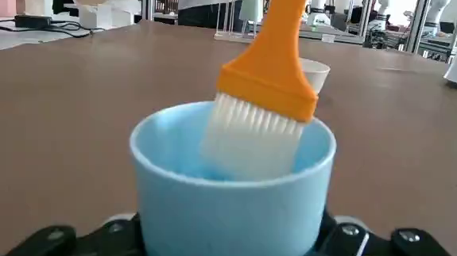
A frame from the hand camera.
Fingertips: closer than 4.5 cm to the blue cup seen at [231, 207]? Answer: no
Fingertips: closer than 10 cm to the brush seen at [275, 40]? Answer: yes
